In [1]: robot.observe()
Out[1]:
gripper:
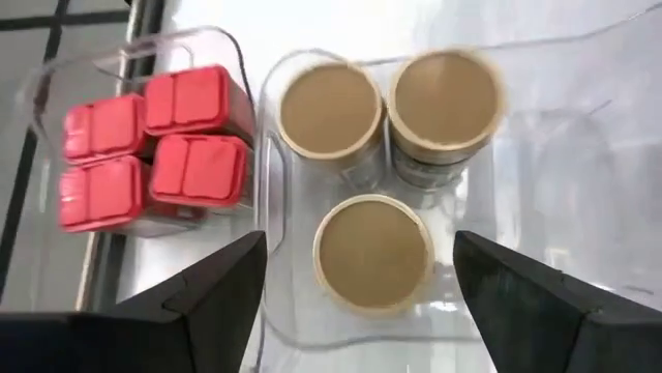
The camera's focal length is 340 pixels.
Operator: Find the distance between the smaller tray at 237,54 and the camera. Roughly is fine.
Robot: 33 centimeters
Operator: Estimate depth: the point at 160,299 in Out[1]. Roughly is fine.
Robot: 6 centimeters
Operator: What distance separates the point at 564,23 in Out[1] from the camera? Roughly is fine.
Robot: 28 centimeters
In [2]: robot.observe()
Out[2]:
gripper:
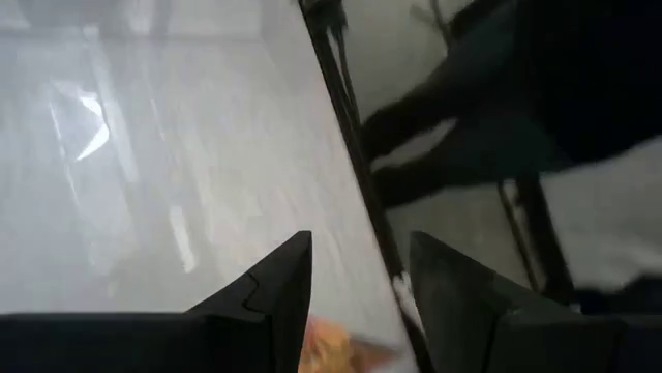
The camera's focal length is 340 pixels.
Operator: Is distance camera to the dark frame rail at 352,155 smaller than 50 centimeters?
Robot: yep
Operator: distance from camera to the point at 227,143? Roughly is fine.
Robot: 29 centimeters
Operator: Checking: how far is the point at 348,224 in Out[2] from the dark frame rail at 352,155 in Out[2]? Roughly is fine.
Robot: 7 centimeters
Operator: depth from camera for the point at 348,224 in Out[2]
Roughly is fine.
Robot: 33 centimeters
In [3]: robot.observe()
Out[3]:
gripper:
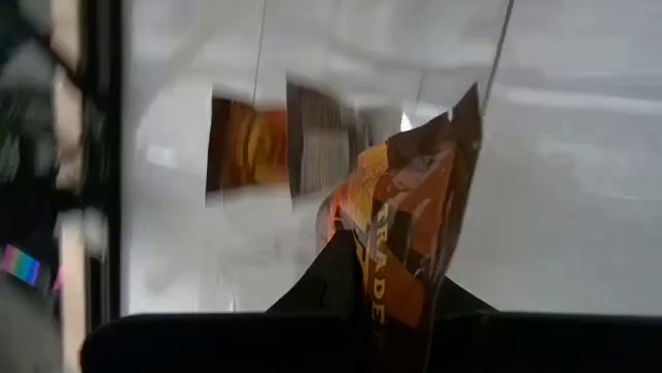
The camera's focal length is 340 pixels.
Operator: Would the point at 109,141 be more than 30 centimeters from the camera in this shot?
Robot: yep
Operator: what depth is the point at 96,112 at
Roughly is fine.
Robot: 49 centimeters
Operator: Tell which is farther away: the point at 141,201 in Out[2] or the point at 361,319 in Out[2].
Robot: the point at 361,319 in Out[2]
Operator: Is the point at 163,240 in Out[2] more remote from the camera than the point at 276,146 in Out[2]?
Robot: nope
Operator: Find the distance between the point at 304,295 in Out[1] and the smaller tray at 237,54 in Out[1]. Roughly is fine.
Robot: 24 centimeters
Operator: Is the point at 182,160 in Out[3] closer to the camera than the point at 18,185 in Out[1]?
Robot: yep
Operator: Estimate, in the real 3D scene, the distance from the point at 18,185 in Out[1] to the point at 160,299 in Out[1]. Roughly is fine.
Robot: 190 centimeters
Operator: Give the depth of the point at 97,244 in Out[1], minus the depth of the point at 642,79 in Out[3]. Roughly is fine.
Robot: 9 centimeters
